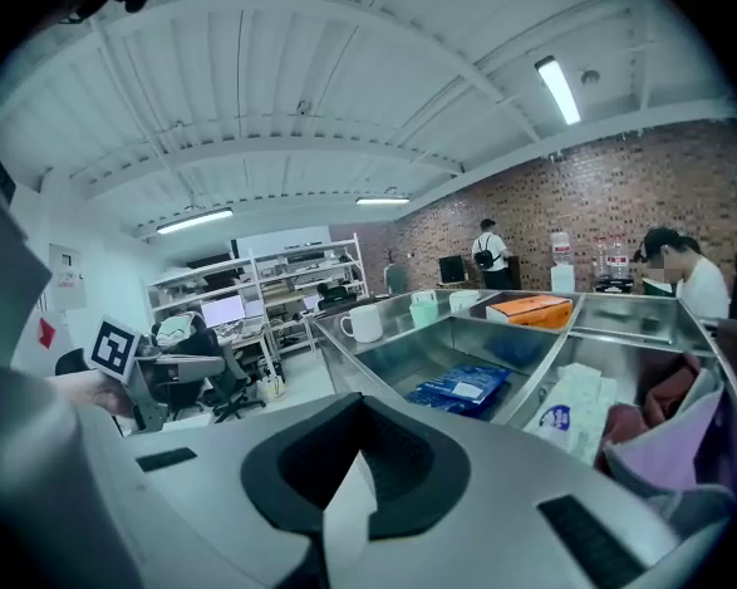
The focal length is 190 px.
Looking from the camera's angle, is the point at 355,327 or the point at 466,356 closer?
the point at 466,356

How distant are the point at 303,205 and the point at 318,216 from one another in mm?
563

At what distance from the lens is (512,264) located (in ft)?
8.376

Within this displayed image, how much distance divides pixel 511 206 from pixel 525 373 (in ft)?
11.145

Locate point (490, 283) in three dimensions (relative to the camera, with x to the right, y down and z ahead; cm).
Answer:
(182.0, -18.1, 255.1)

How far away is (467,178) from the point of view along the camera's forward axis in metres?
2.962

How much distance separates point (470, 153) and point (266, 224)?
3925 mm

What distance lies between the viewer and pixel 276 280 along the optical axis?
9.964ft

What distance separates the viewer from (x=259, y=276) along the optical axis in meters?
2.950

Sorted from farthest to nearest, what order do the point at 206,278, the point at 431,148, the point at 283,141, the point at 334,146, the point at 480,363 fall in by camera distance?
1. the point at 206,278
2. the point at 431,148
3. the point at 334,146
4. the point at 283,141
5. the point at 480,363

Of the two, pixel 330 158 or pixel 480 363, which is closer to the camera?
pixel 480 363

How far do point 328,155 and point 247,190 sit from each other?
54.51 inches

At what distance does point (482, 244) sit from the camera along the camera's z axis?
2481 mm

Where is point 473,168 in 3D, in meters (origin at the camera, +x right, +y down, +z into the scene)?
(1.878, -2.253, 2.794)

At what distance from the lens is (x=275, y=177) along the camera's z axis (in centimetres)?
241.5

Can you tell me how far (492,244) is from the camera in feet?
7.691

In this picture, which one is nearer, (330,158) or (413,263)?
(330,158)

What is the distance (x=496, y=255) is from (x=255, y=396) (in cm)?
362.9

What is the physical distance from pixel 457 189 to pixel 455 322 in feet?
12.681

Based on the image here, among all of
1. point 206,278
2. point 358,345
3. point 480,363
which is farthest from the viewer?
point 206,278

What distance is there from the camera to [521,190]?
7.401 feet

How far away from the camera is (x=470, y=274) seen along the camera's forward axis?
3.468 metres

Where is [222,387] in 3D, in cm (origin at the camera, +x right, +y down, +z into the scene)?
(-135.9, 85.6, 137.8)
